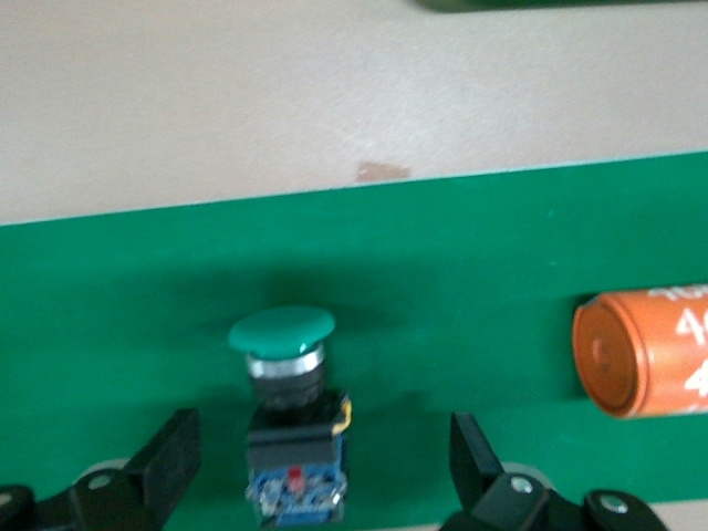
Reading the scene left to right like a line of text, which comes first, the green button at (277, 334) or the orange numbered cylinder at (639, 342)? The green button.
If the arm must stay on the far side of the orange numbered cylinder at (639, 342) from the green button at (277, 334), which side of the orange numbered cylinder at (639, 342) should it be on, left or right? Right.
